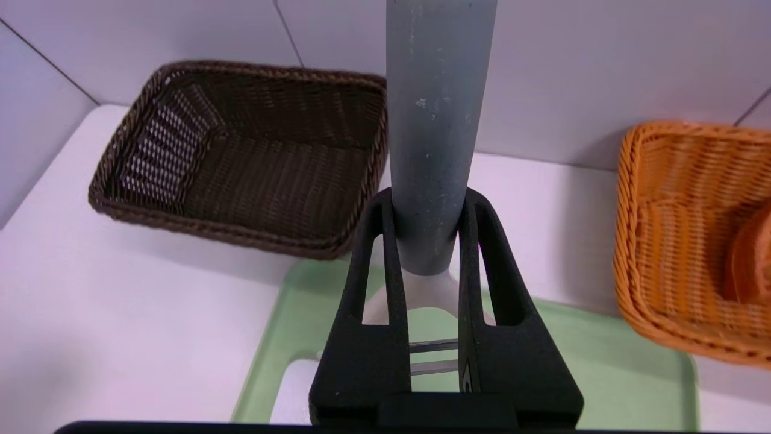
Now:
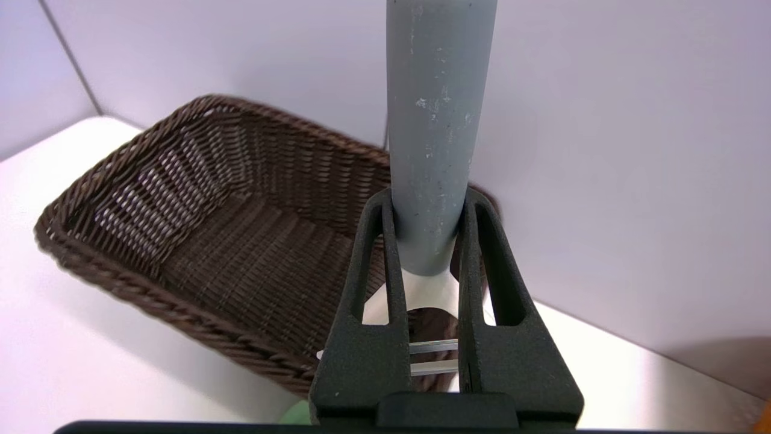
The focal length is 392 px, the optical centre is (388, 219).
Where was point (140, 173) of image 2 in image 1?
[138, 144]
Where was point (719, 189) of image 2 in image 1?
[537, 24]
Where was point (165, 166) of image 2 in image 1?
[153, 133]
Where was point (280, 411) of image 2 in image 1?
[286, 271]
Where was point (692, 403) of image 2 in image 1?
[595, 195]
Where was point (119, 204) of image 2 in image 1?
[134, 170]
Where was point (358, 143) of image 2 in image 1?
[281, 69]
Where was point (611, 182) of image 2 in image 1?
hidden
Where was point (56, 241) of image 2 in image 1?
[104, 205]
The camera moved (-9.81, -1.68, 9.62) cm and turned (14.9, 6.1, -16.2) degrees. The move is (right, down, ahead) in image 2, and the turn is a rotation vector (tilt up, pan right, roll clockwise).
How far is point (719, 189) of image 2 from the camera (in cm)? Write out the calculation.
Match in image 1: (537, 24)
Lens distortion: small
Without the rotation = (537, 24) rotated by (-14.9, -6.1, 16.2) degrees = (512, 179)
Parallax in x = 512 − 719 = -207 px
Pixels from centre = 512 − 388 = 124 px
Depth = (focal length × move right − pixels from centre × move ahead) ÷ parallax = (392 × (-9.81) − 124 × 9.62) ÷ (-207) = (-3845.52 − 1192.88) ÷ (-207) = -5038.4 ÷ (-207) = 24.3 cm
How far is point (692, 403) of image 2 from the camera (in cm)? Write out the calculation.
Match in image 1: (595, 195)
Lens distortion: small
Without the rotation = (595, 195) rotated by (-14.9, -6.1, 16.2) degrees = (535, 348)
Parallax in x = 535 − 692 = -157 px
Pixels from centre = 535 − 388 = 147 px
Depth = (focal length × move right − pixels from centre × move ahead) ÷ parallax = (392 × (-9.81) − 147 × 9.62) ÷ (-157) = (-3845.52 − 1414.14) ÷ (-157) = -5259.66 ÷ (-157) = 33.5 cm
